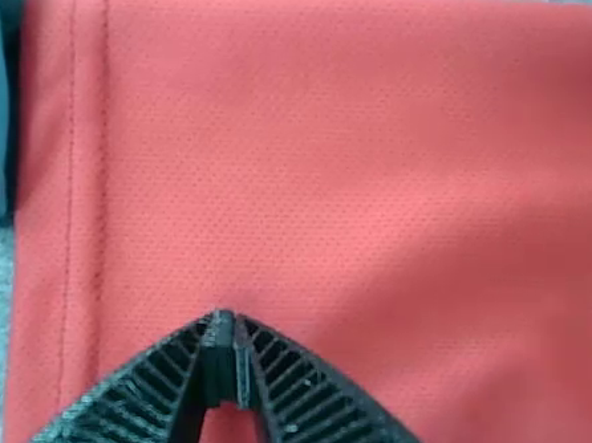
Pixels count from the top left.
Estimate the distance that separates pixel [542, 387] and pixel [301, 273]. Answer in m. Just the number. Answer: 0.055
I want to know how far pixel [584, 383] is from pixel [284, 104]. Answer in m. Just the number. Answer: 0.085
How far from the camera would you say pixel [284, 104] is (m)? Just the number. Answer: 0.128
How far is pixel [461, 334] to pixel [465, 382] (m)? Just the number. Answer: 0.010
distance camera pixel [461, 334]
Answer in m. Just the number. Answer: 0.128
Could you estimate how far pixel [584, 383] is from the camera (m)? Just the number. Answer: 0.130
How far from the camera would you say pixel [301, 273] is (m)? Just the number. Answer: 0.126
